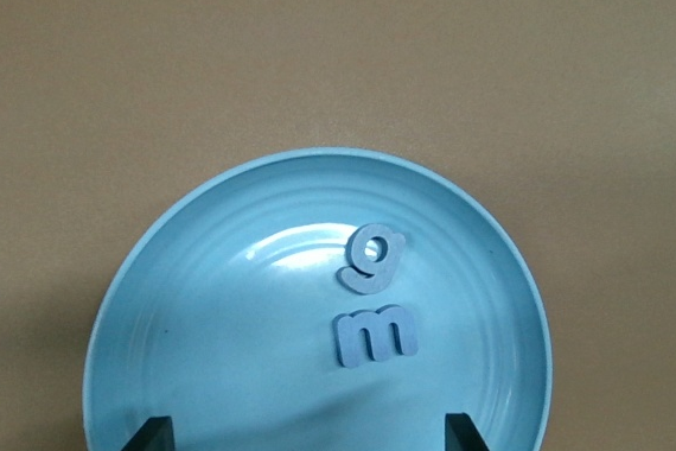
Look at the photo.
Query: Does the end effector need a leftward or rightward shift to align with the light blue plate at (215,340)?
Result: Left.
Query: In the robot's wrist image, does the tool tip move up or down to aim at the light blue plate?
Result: Up.
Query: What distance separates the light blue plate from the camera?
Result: 19.9 centimetres.
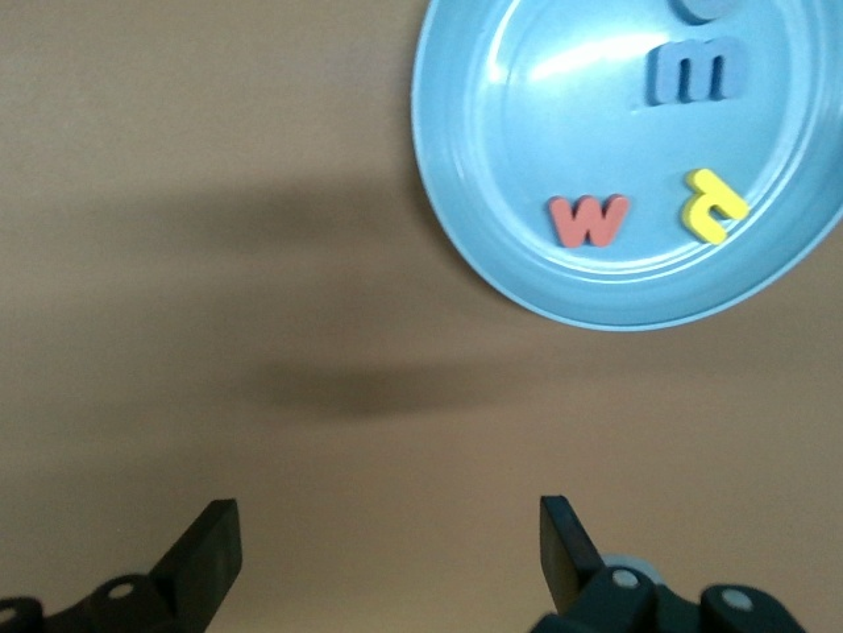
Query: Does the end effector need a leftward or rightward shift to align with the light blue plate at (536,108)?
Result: Right.
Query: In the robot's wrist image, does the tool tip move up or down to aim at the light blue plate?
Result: Up.
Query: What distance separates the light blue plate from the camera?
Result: 22.4 centimetres.
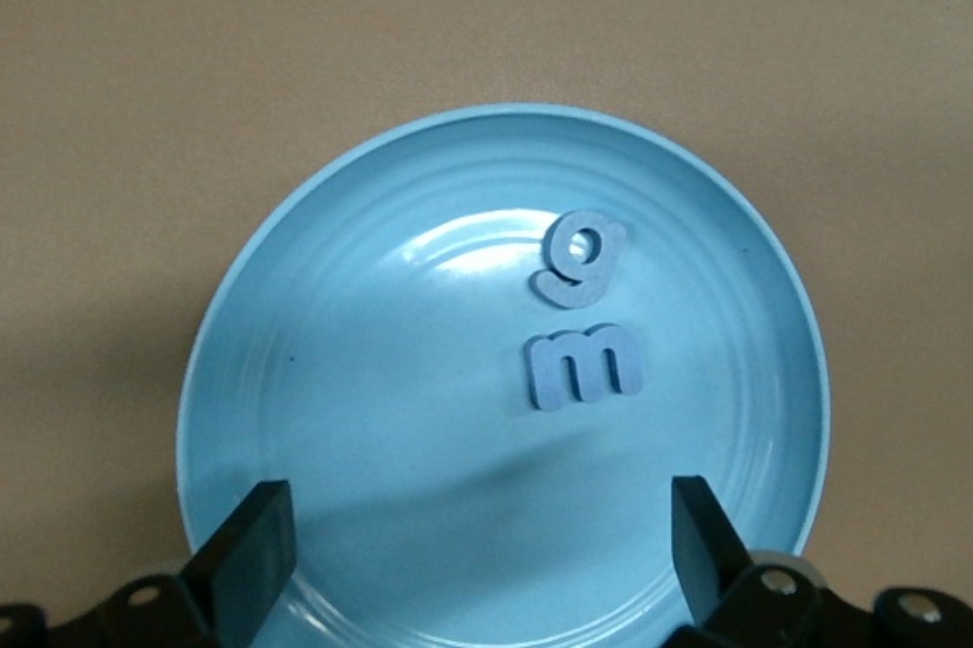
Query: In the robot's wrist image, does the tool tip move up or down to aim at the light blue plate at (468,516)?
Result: Down.
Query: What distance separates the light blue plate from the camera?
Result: 20.5 centimetres.
